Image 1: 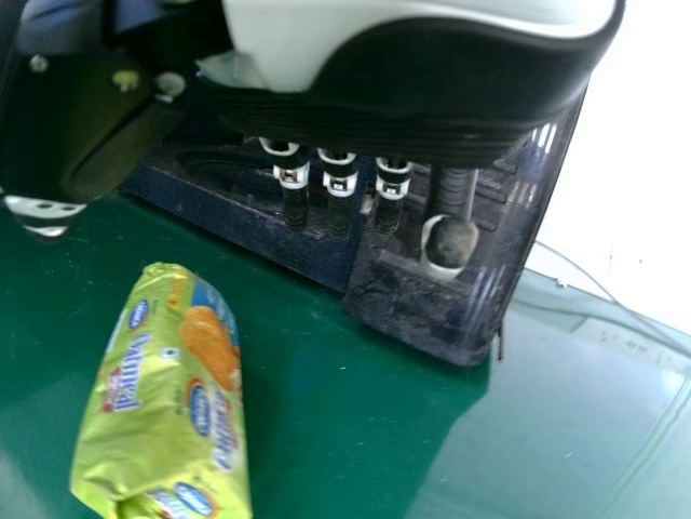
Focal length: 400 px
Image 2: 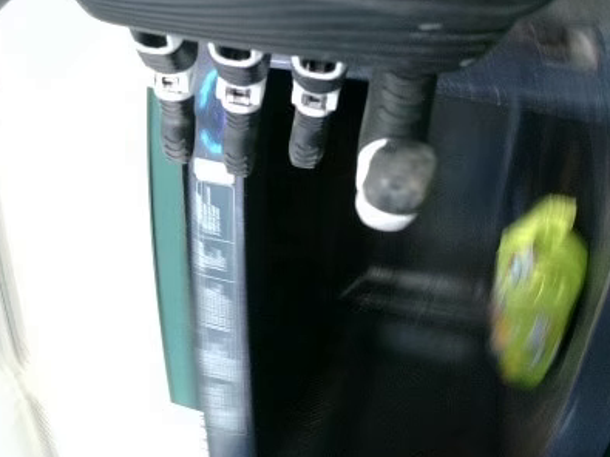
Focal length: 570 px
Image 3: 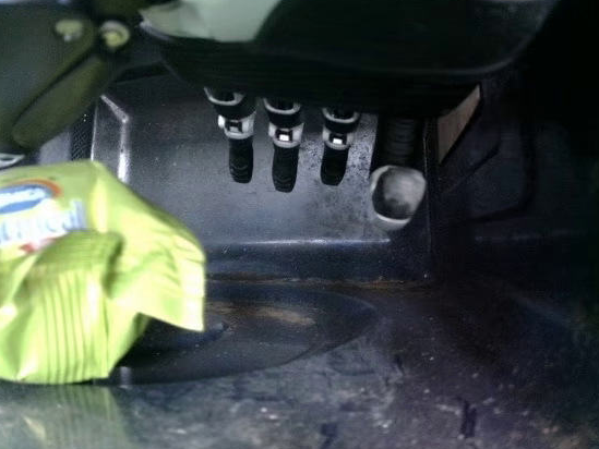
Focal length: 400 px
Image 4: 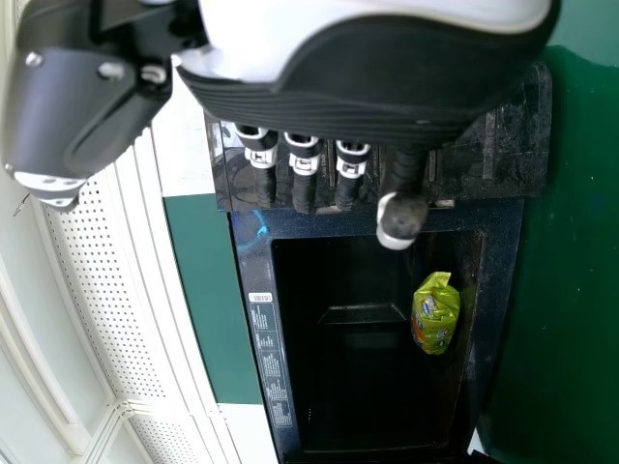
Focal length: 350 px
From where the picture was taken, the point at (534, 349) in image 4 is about twenty-six centimetres away.
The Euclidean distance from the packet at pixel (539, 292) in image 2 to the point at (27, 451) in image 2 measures ninety-five centimetres.
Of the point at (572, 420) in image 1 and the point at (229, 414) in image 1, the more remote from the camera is the point at (572, 420) in image 1.
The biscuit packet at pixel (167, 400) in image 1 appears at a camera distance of ten centimetres.
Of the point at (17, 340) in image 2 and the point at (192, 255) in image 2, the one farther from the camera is the point at (17, 340) in image 2.
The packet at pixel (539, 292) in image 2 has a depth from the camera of twenty-seven centimetres.
